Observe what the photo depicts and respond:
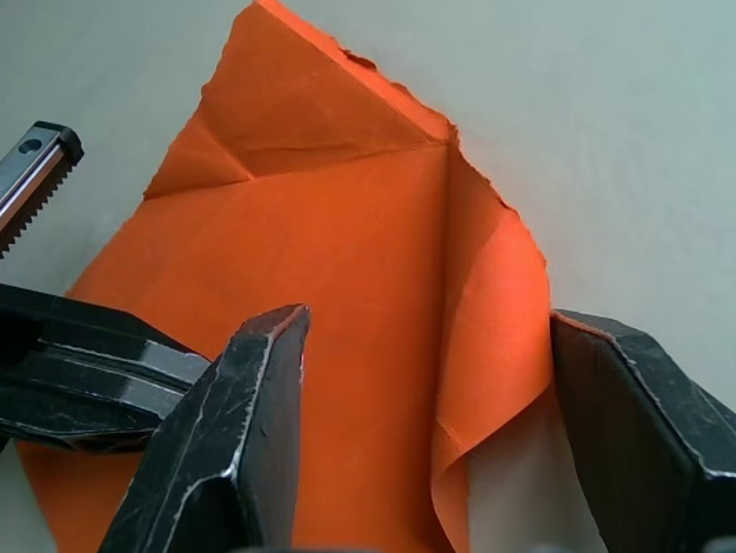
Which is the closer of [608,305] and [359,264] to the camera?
[608,305]

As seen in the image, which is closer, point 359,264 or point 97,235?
point 359,264

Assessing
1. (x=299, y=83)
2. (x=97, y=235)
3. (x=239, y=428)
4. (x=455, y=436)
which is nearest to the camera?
(x=239, y=428)

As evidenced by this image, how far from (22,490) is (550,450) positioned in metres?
0.149

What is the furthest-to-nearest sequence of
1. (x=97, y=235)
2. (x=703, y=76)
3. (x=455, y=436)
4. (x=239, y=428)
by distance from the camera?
(x=97, y=235), (x=703, y=76), (x=455, y=436), (x=239, y=428)

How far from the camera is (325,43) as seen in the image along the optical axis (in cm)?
16.0

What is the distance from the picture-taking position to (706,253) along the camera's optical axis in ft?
0.343

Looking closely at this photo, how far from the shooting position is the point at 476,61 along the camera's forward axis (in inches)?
5.84

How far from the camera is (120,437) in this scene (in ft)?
0.406

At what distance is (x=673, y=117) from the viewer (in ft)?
0.385

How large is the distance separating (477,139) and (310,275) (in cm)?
5.6

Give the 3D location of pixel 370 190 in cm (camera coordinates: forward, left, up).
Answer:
(14.7, -0.1, 2.3)

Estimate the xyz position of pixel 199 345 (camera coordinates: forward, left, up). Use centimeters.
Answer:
(13.7, 4.2, -1.7)

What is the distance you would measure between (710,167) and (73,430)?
0.148 meters

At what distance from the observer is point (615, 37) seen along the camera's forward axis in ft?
0.432

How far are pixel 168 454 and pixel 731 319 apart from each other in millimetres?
99

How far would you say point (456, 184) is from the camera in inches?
5.17

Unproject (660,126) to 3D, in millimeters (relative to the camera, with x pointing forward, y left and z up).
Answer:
(118, -67, 34)

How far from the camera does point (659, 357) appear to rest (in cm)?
7.1

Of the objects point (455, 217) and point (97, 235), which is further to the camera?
point (97, 235)

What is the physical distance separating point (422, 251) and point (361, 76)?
0.189ft

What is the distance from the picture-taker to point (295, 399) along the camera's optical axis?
9.0 centimetres
